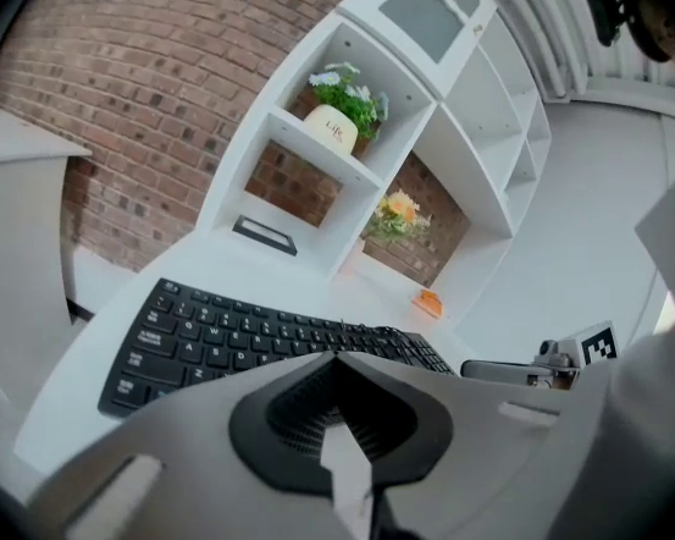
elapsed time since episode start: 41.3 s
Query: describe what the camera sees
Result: A fisheye wrist view of a white desk with a black keyboard, white shelves holding potted flowers, a small orange object, and a brick wall behind.
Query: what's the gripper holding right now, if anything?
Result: Nothing that I can see
Query: Work out which of the spot at (496,248) and the keyboard at pixel (238,336) is closer to the camera. Return JSON.
Result: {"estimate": "keyboard at pixel (238,336)"}
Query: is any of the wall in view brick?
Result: Yes, there's a brick wall behind the desk and shelves.
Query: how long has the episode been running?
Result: It's been running for 41.3 s.
Query: Measure the spot at (493,350) to the keyboard at pixel (238,336), straight line. Give it in cm. Return JSON.
Result: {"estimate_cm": 90.4}
Query: In this picture, how far from the camera is the spot at (399,125)? Give it in cm. Return JSON.
Result: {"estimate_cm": 37.3}
Query: Guess how far the spot at (337,220) is from the lens. Give it in cm. Return JSON.
Result: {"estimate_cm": 47.9}
